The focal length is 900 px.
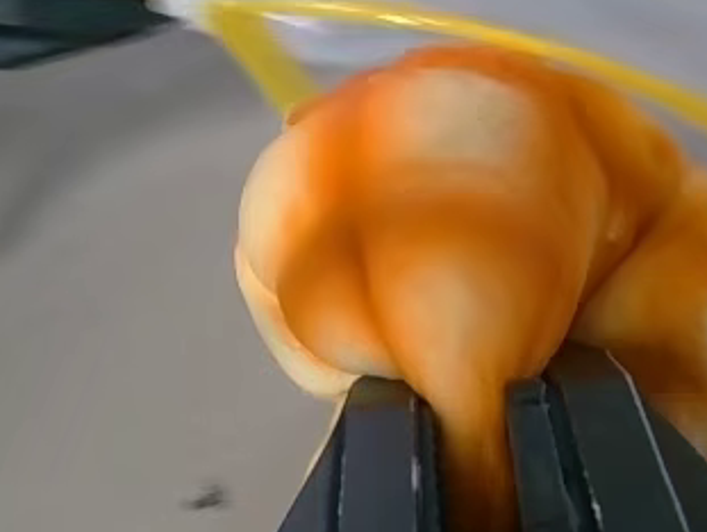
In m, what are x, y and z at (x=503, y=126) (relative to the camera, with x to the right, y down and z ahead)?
(0.015, -0.014, 0.088)

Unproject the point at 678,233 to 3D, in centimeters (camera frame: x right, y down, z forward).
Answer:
(3.5, -0.4, 9.6)

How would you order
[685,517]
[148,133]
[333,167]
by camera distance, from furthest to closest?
[148,133] → [333,167] → [685,517]

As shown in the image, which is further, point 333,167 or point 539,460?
point 333,167

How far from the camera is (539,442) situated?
7.0 cm

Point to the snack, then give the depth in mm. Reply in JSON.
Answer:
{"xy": [451, 235], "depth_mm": 81}

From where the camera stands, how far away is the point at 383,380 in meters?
0.08

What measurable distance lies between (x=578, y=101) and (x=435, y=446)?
0.04 meters

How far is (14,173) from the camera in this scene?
0.759 ft

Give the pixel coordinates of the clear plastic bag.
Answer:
[701, 7]

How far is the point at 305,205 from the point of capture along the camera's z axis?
0.09 metres

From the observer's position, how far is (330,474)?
7.2 cm

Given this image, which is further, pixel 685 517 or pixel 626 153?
pixel 626 153

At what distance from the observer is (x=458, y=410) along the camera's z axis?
0.08m

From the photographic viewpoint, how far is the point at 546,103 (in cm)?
9.1

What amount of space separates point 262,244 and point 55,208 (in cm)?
14.6

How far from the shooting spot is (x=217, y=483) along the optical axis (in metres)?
0.18
